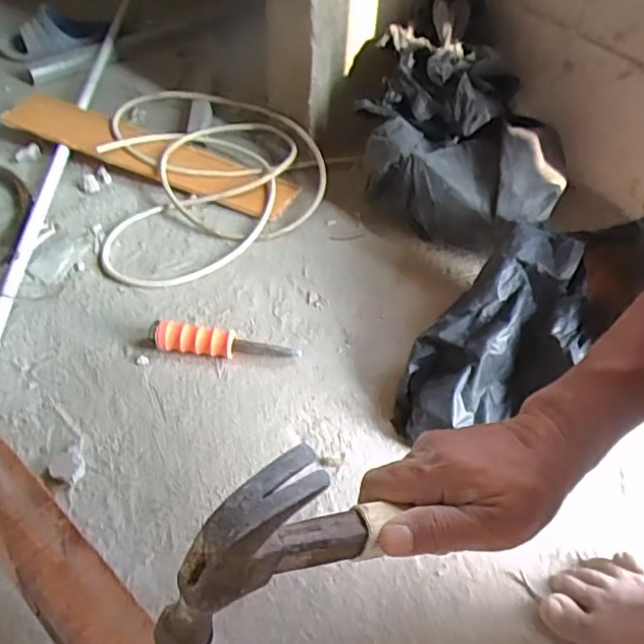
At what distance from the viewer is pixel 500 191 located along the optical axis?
2.330ft

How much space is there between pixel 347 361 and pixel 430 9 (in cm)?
48.4

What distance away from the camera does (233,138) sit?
0.951m

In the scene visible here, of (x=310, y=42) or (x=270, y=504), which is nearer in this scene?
(x=270, y=504)

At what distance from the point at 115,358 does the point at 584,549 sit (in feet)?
1.727

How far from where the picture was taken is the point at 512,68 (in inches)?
33.02

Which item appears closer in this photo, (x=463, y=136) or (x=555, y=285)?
(x=555, y=285)

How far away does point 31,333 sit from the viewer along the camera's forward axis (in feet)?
2.225

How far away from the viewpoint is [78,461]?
56.9 centimetres

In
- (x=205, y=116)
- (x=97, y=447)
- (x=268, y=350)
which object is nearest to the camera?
(x=97, y=447)

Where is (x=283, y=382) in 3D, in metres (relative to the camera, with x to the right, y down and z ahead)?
(-0.043, 0.068, 0.664)

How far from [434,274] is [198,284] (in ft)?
1.048

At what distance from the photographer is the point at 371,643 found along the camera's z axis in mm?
490

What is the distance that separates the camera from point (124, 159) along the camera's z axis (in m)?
0.868

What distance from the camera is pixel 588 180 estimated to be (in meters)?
0.869

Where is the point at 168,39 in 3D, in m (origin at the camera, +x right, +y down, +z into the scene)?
(-0.293, -0.541, 1.125)

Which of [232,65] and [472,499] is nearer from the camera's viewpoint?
[472,499]

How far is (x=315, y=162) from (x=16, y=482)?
2.115ft

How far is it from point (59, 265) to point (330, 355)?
1.197ft

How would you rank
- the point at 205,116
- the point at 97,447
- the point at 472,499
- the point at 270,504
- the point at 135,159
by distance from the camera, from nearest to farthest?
the point at 270,504
the point at 472,499
the point at 97,447
the point at 135,159
the point at 205,116

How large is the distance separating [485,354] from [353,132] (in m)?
0.474

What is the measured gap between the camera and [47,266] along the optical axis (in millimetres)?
752

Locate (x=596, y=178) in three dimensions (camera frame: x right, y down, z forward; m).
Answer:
(0.399, -0.208, 0.855)
